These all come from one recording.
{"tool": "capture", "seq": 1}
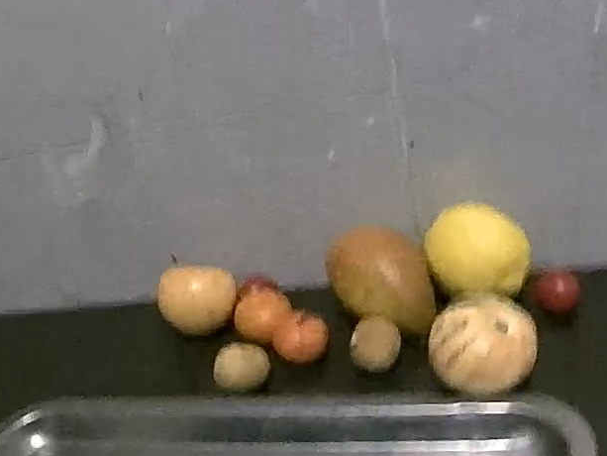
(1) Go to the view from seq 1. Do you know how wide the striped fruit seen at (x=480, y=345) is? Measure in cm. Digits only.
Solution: 5
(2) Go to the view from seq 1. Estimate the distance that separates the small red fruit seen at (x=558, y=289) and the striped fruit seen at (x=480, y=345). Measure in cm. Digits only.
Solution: 8
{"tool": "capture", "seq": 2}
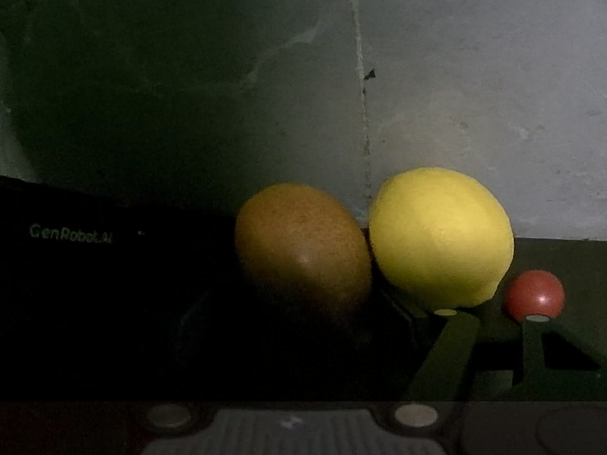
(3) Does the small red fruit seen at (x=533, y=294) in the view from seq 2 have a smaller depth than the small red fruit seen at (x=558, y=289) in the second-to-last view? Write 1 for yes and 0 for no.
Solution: 1
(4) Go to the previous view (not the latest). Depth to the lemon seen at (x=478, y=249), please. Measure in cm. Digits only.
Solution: 38
